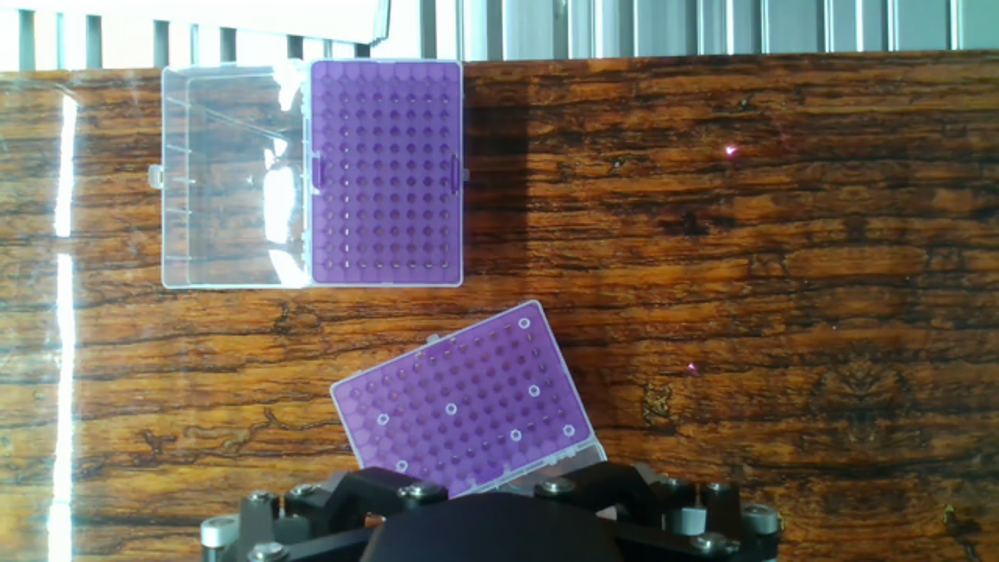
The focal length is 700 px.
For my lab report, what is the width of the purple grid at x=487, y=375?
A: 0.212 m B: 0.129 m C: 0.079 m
C
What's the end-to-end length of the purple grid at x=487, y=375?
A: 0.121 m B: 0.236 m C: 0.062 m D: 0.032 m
A
